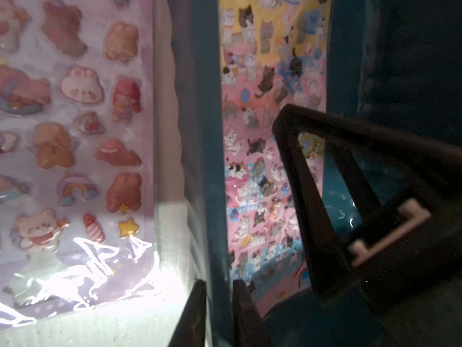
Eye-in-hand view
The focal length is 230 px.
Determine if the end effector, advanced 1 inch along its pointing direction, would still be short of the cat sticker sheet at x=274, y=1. yes
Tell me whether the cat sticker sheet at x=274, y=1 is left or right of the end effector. right
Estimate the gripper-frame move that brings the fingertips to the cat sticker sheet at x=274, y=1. 3.0 cm right, 10.7 cm up, 8.3 cm forward
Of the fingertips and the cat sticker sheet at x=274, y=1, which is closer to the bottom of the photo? the fingertips
